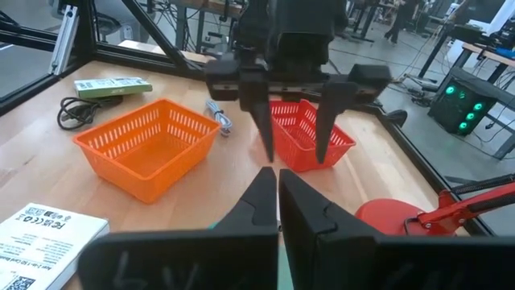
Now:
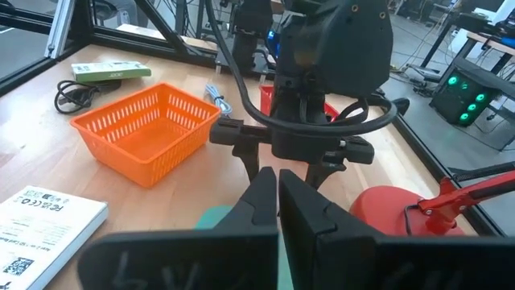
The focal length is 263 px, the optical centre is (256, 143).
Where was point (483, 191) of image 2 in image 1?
[481, 204]
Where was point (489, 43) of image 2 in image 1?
[484, 53]
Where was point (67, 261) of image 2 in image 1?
[67, 280]
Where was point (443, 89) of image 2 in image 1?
[441, 99]
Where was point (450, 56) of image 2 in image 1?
[446, 66]
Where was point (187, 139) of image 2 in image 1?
[188, 155]
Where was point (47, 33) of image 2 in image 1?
[50, 50]
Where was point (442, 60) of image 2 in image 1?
[439, 70]
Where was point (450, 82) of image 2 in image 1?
[447, 92]
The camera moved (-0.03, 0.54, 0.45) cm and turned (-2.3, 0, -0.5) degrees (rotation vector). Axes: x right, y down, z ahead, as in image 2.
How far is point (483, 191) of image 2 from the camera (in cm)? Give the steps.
In image 1: (481, 204)
Lens distortion: small
Corrected for the turn = (481, 204) rotated by (2.3, 0, 0.5) degrees = (479, 195)
Parallax in x = 479 − 483 = -4 px, too small to triangulate
Depth ≈ 27.2 cm
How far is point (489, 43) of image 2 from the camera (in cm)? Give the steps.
In image 1: (484, 53)
Lens distortion: small
Corrected for the turn = (484, 53) rotated by (2.3, 0, 0.5) degrees = (488, 43)
Parallax in x = 488 − 489 = -1 px, too small to triangulate
Depth ≈ 311.2 cm
